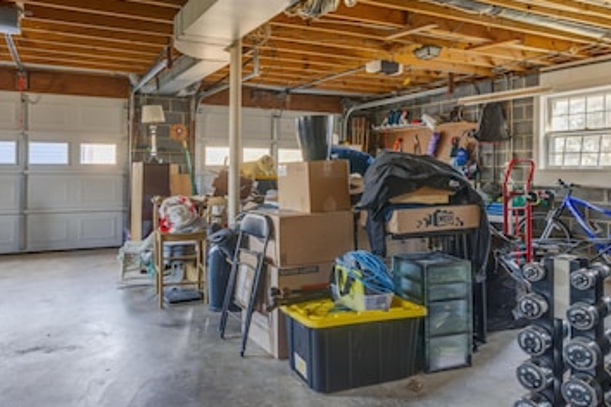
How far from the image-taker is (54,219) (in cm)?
705

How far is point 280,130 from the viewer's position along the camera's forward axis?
28.8ft

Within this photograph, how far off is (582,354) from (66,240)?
6992 millimetres

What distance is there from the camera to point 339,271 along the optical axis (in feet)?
10.4

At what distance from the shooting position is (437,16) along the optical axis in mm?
4455

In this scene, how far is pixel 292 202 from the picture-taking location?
3652mm

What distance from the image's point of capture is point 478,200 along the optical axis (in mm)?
3574

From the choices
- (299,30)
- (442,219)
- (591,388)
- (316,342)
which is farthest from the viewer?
(299,30)

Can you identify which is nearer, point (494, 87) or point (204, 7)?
point (204, 7)

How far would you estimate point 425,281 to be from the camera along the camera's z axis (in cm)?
312

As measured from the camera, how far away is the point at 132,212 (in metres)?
6.88

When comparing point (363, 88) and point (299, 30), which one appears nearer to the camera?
point (299, 30)

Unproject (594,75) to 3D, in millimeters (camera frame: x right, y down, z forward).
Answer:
(3419, -1555, 5933)

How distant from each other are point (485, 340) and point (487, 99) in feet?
13.7

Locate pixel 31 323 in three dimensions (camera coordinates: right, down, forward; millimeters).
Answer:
(-2272, 982, 3968)

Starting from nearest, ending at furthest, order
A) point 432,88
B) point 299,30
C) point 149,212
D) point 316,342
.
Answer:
point 316,342 < point 299,30 < point 149,212 < point 432,88

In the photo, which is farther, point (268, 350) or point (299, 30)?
point (299, 30)

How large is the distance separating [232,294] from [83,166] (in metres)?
4.61

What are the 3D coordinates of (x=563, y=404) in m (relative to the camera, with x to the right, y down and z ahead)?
(0.99, 0.77, 2.05)

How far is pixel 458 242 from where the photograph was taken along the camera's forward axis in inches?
147

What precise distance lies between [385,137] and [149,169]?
15.5ft

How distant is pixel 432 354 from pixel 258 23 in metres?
2.50

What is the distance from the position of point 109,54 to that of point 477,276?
485 cm
